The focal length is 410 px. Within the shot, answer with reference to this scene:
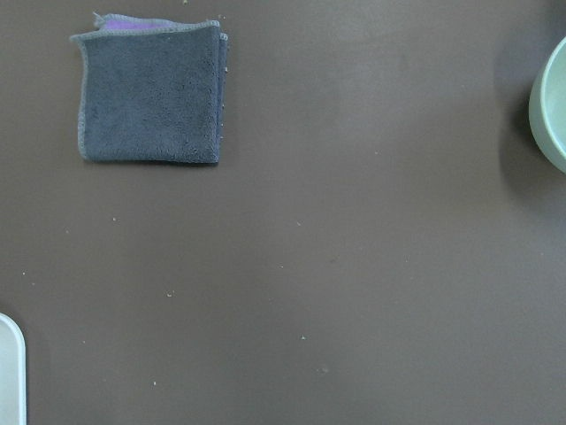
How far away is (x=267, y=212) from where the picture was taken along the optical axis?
0.361 m

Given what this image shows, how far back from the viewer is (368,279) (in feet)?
1.162

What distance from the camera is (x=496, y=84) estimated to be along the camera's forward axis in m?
0.358

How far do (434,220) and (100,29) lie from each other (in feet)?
1.122

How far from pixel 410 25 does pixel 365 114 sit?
0.090 m

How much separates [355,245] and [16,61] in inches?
13.95

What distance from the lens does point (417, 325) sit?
35.0 cm

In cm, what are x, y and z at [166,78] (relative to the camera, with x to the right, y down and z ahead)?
(-10.4, -11.7, 36.1)

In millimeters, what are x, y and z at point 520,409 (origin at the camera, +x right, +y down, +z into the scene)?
(199, 167, 343)

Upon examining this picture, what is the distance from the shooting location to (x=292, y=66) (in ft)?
1.202

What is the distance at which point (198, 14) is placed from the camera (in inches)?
14.67

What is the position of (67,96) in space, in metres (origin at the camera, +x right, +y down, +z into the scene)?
(-0.198, -0.105, 0.374)

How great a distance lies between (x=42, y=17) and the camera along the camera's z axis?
1.244 feet

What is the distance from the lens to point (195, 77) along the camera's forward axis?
1.174 feet

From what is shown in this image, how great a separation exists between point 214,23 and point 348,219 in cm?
20.8

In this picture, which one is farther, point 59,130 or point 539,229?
point 59,130

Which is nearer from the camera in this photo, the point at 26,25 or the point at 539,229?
the point at 539,229

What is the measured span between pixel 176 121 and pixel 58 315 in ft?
0.663

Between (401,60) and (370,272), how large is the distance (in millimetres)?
189

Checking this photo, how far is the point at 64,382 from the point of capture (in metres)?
0.361
